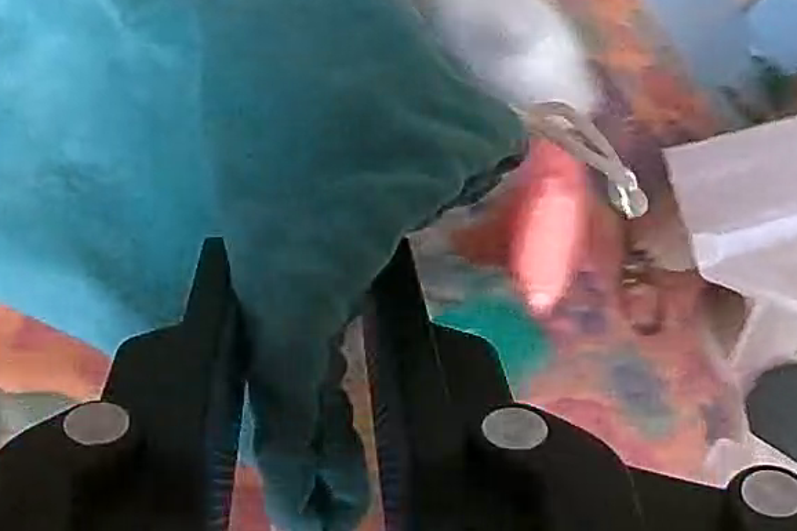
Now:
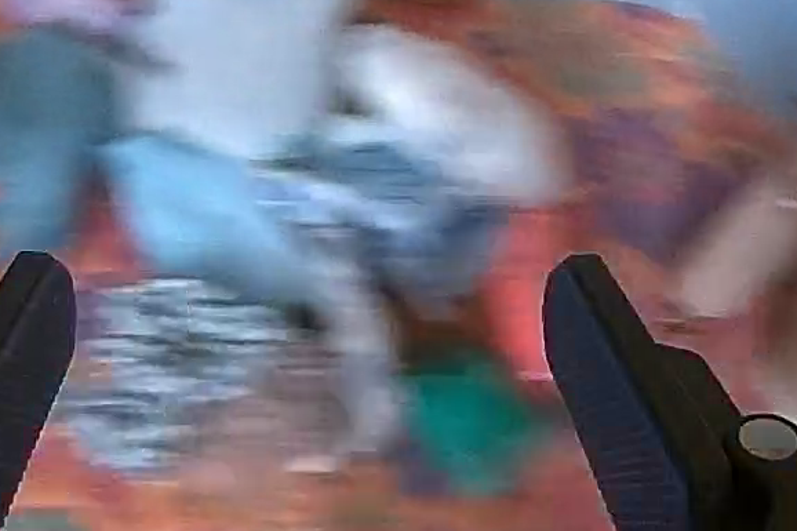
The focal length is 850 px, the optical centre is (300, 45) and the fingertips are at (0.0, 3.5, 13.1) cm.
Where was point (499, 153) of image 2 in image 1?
[539, 62]
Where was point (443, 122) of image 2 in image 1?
[487, 18]
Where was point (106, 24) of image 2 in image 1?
out of view
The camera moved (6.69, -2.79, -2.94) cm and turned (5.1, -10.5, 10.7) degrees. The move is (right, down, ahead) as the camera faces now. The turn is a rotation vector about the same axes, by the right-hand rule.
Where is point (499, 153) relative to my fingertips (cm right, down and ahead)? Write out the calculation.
In image 1: (539, 62)
Lens distortion: small
Without the rotation = (539, 62) rotated by (-5.1, 10.5, -10.7) degrees = (725, 78)
Parallax in x = 725 - 499 = 226 px
Pixels from centre = 725 - 300 = 425 px
Depth = (focal length × move right - pixels from centre × move ahead) / parallax = (850 × 6.69 - 425 × (-2.94)) / 226 = (5686.5 - (-1249.5)) / 226 = 6936 / 226 = 30.7 cm
Right of the camera ≈ 7.4 cm
Down from the camera ≈ 4.0 cm
From the fingertips = (right, down, depth) - fingertips = (7.4, 4.0, 30.7) - (0.0, 3.5, 13.1) = (7.4, 0.5, 17.6) cm
Would closing now pinch that exact spot? no
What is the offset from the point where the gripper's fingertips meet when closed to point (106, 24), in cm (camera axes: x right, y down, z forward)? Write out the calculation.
In image 1: out of view, so can't triangulate
Depth by eye ≈ 37.8 cm
Right of the camera ≈ -8.8 cm
Down from the camera ≈ -1.0 cm
From the fingertips = (right, down, depth) - fingertips = (-8.8, -1.0, 37.8) - (0.0, 3.5, 13.1) = (-8.8, -4.5, 24.7) cm
Would closing now pinch that exact spot? no
